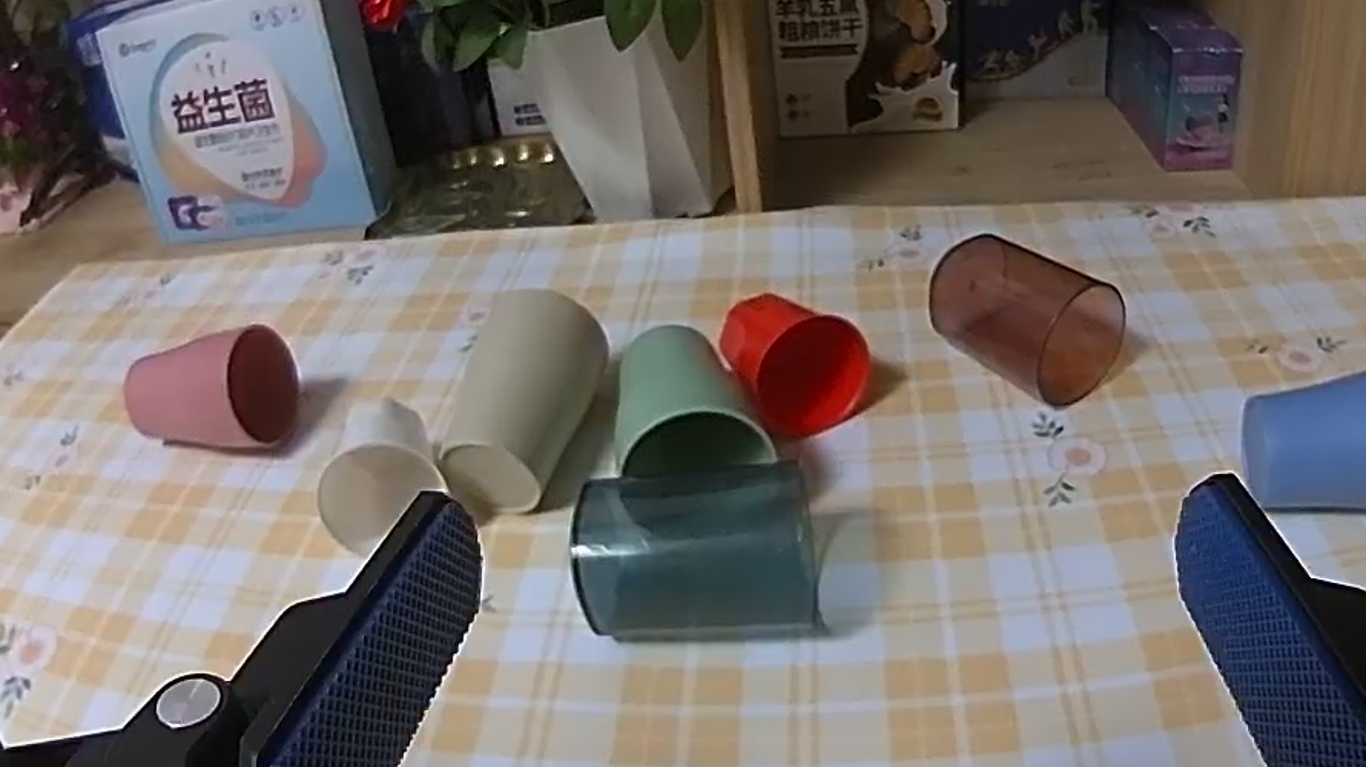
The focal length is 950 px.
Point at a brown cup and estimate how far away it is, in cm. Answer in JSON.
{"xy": [1044, 324], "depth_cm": 46.1}
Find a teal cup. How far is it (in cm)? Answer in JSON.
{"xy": [685, 414], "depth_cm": 43.0}
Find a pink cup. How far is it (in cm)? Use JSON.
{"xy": [224, 395], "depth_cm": 44.4}
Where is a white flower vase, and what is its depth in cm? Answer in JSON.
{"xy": [634, 117], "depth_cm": 67.9}
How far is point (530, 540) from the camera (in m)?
0.424
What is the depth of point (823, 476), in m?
0.457
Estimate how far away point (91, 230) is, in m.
0.870
